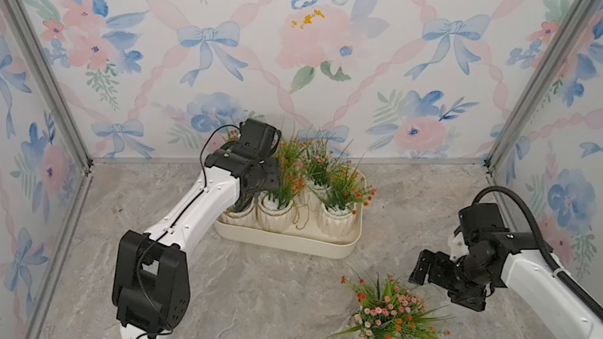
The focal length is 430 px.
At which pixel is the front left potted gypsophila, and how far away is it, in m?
(346, 185), 0.983 m
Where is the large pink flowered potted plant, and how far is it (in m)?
(393, 320), 0.763 m
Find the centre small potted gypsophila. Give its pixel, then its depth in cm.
(317, 161), 103.6 cm
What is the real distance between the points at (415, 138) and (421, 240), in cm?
31.4
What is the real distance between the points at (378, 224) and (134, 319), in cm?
69.3
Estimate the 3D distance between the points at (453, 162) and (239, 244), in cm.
67.1
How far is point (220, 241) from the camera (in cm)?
105.7
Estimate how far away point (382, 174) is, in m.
1.217
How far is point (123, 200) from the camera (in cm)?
115.0
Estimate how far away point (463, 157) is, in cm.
127.8
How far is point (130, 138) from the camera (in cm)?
121.6
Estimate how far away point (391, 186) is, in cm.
118.5
